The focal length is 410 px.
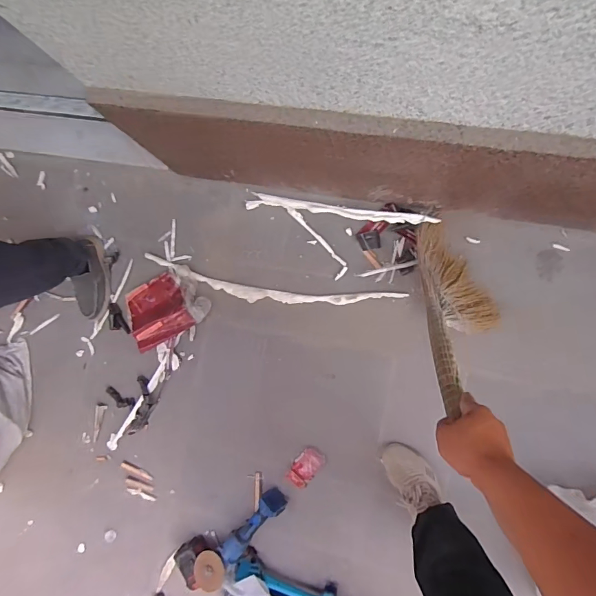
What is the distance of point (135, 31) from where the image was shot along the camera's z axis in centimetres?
64.2

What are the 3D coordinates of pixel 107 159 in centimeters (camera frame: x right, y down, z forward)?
(-64.4, -46.8, 135.9)

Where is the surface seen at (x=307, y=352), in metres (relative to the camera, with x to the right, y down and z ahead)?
(0.030, 0.163, 1.228)

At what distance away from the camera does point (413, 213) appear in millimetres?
1148

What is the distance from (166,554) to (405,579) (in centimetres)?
70.3

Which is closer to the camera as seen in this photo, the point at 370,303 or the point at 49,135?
the point at 370,303

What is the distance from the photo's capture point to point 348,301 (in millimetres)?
1197

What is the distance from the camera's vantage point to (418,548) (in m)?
0.965

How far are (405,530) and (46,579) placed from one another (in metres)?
1.127

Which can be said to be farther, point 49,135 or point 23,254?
point 49,135

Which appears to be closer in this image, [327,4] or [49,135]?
[327,4]

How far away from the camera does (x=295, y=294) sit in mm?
1234

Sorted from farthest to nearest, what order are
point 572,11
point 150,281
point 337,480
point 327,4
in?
point 150,281 > point 337,480 > point 327,4 > point 572,11

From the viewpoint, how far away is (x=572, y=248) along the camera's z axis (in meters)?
1.094

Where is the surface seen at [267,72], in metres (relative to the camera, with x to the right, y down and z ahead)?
(-0.053, -0.387, 0.692)

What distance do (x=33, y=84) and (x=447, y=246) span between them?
5.478 ft

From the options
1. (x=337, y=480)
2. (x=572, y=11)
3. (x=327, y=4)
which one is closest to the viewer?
(x=572, y=11)

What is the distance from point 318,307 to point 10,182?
4.082ft

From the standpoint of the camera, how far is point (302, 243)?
1242mm

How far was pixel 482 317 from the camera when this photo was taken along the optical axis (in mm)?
1083

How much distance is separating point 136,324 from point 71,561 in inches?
30.13

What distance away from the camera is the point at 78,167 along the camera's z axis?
1.409 meters

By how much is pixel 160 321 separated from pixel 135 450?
0.414 metres
